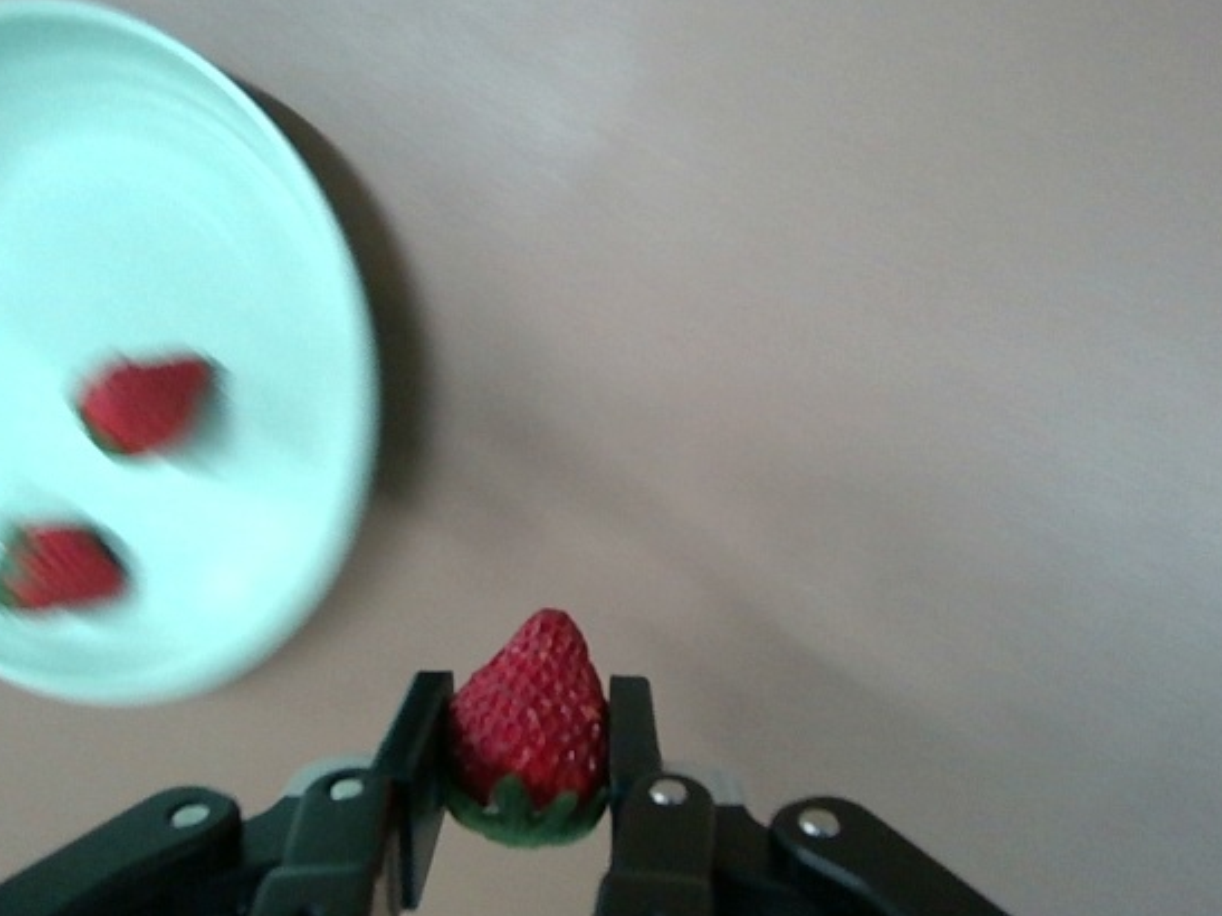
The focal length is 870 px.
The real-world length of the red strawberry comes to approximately 4 centimetres.
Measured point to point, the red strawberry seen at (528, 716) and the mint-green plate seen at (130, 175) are 21 centimetres apart.
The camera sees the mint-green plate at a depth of 25 centimetres.
